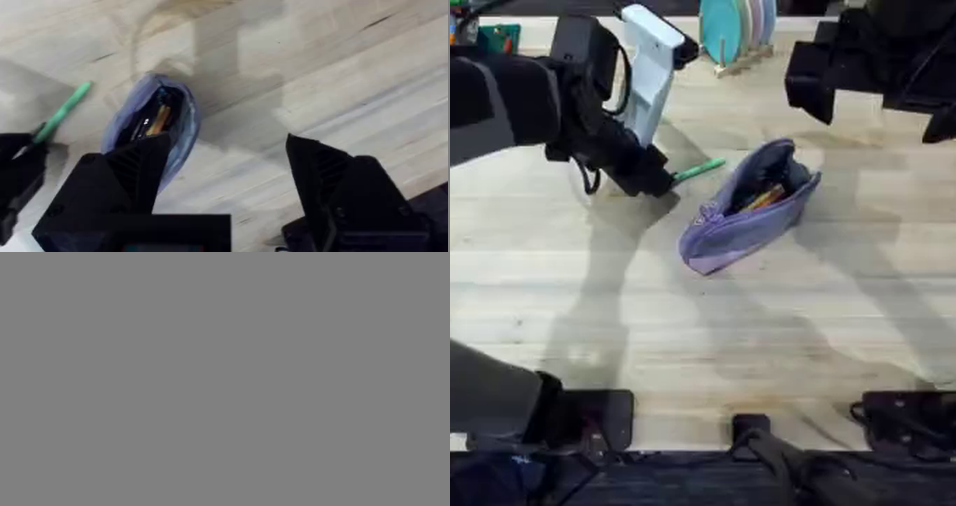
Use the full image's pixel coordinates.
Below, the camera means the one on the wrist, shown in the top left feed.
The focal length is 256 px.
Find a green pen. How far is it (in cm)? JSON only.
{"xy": [64, 113], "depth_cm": 35.4}
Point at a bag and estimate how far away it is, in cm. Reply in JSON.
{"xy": [151, 122], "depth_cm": 34.2}
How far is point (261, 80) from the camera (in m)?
0.388
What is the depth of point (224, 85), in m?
0.381
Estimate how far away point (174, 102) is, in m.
0.346
